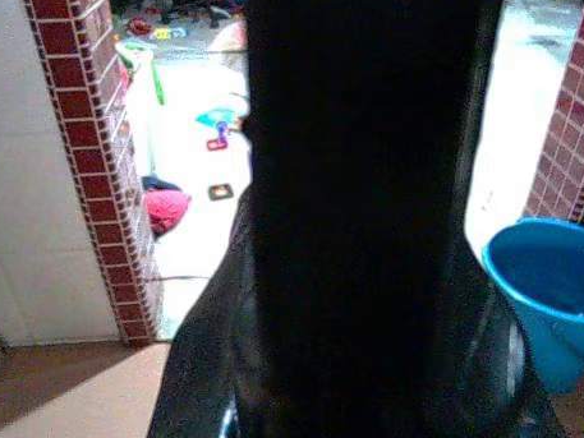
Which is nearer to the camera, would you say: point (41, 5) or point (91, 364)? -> Point (41, 5).
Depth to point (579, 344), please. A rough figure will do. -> 0.86 m.
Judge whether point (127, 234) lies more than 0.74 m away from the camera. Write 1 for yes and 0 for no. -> 1
